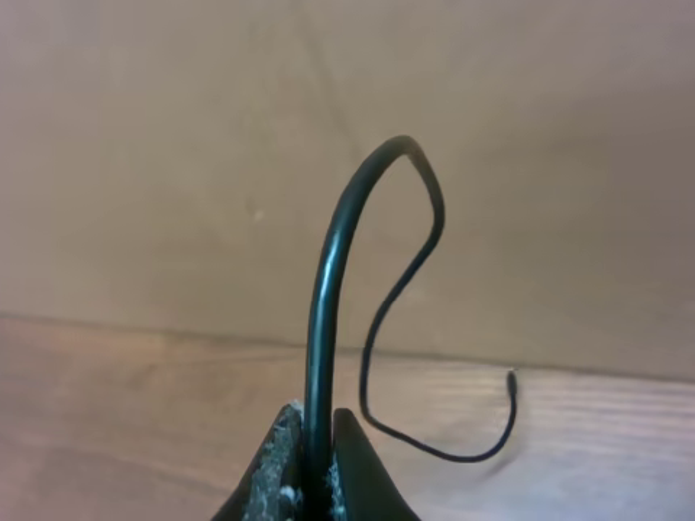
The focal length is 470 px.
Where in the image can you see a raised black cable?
[319,319]

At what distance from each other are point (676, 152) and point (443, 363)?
295mm

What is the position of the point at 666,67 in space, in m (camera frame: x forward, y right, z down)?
(0.201, 0.134, -0.081)

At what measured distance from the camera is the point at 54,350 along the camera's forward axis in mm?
702

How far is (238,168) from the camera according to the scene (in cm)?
32.6

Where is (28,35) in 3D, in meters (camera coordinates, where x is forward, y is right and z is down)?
(0.276, -0.196, -0.138)

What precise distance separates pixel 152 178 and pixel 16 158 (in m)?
0.14

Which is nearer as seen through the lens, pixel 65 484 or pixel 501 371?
pixel 501 371

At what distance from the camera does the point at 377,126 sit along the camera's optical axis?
26.6 centimetres

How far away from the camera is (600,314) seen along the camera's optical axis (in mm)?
355

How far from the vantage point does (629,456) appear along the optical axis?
14.77 inches

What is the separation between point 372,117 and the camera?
0.26 metres

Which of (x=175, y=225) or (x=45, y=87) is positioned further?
(x=175, y=225)

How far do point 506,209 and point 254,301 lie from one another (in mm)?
289

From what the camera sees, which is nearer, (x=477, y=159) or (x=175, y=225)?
(x=477, y=159)

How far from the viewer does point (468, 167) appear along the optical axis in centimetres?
27.2

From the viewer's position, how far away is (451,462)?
41.6cm

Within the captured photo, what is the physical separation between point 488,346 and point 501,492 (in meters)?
0.12
